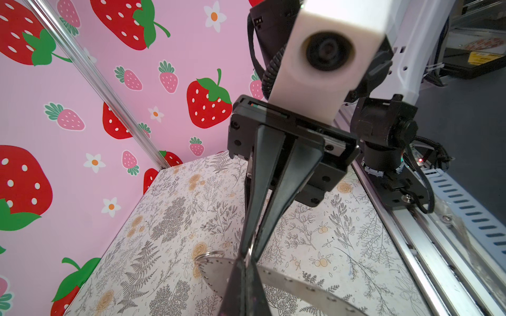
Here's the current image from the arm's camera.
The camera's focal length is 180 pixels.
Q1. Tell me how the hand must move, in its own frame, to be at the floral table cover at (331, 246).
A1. Right: 152 millimetres, down: 168 millimetres, forward: 154 millimetres

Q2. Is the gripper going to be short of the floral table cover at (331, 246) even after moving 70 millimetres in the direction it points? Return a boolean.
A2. True

